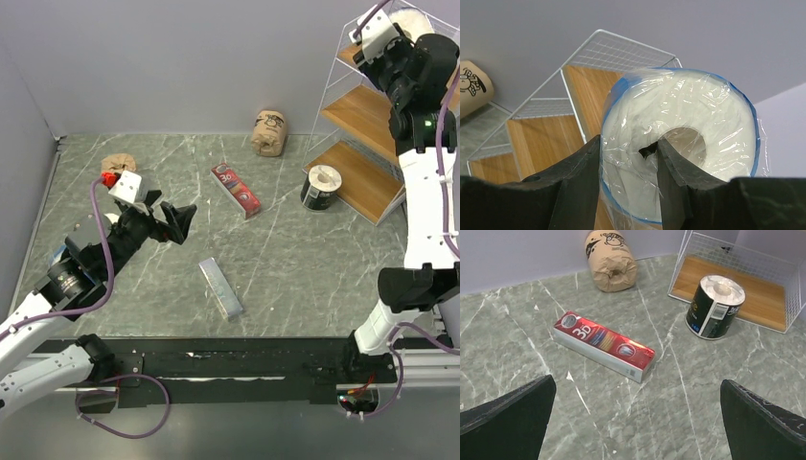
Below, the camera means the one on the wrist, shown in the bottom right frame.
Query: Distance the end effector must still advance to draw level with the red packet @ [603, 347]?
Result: The red packet @ [603, 347] is 27 cm ahead.
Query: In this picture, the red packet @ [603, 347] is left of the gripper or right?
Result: Confirmed: left.
